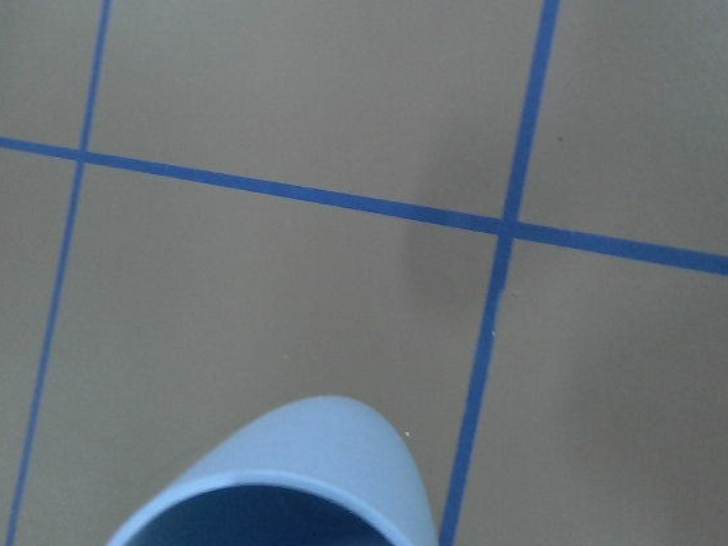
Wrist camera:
**Question:** Can you tell if the point at (x=151, y=506) is closer to the camera than the point at (x=161, y=228)?
[A] No [B] Yes
**Answer:** B

**Question:** Relative to the camera, is the point at (x=508, y=338) farther off than the point at (x=134, y=434)?
[A] No [B] Yes
**Answer:** A

**Question:** For this image, is the point at (x=584, y=187) less than 10 cm away from the camera?
[A] No [B] Yes
**Answer:** A

**Question:** Find the depth of the point at (x=652, y=379).
[A] 134.4 cm [B] 32.6 cm [C] 273.1 cm [D] 66.2 cm
**Answer:** B

